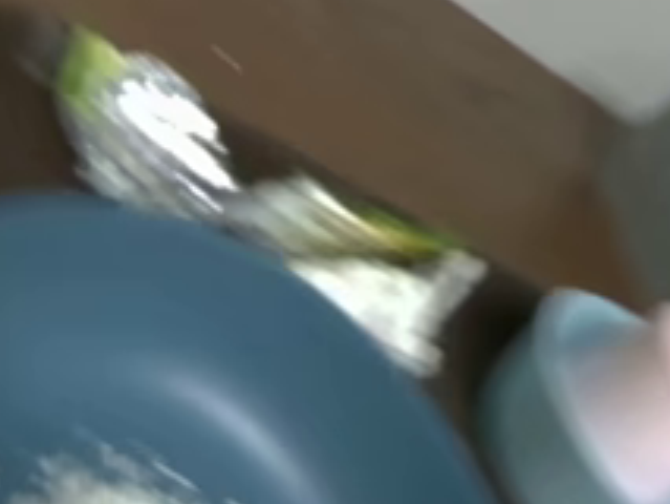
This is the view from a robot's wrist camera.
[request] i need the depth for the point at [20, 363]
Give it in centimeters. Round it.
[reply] 28 cm
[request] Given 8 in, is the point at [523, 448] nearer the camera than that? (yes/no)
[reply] no
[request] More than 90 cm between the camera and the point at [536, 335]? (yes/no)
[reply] no
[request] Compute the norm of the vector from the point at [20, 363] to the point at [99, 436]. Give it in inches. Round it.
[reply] 1 in
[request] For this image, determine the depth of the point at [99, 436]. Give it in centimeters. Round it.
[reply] 29 cm
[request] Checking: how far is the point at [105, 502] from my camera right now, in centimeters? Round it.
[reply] 28 cm
